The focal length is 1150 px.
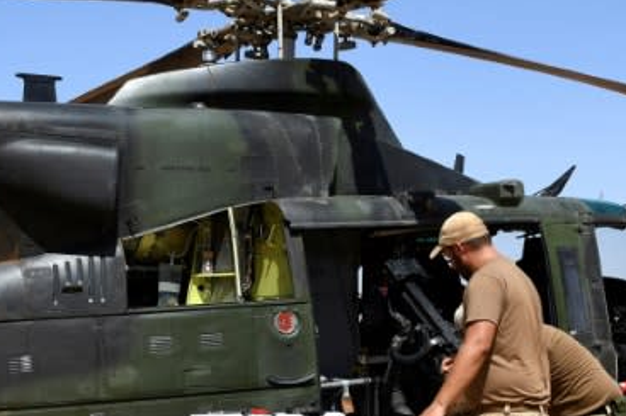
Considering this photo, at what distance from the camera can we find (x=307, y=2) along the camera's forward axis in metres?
8.83

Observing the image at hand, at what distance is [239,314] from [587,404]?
256cm

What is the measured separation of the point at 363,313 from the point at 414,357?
32.0 inches

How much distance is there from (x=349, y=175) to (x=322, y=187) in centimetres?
43

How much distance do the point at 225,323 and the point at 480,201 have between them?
2314 mm

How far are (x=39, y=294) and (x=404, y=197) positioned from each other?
2.84 meters

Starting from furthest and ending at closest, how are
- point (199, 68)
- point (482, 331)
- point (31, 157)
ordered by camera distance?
point (199, 68) > point (31, 157) > point (482, 331)

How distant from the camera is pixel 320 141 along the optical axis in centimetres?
883

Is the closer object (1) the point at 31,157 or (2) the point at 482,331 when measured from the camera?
(2) the point at 482,331

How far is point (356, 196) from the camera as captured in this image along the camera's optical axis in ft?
29.4

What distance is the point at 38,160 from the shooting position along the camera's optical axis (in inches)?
302

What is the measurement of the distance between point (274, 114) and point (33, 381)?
2.75 metres

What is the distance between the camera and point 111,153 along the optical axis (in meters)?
7.91

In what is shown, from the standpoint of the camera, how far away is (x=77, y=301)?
7.69 meters

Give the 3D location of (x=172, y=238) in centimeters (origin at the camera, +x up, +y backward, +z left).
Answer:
(-23, -856, 105)

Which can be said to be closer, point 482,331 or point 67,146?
point 482,331

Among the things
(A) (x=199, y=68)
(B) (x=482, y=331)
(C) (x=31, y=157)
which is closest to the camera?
(B) (x=482, y=331)

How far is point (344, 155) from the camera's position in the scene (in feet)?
29.8

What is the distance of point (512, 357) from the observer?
583 cm

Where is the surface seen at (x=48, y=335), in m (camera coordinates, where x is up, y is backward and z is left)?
(-0.85, -7.59, 1.78)

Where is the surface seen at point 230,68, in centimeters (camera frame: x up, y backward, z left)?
(108, -895, 64)

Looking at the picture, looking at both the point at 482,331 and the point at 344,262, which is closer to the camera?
the point at 482,331

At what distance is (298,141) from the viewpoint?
8.69 meters
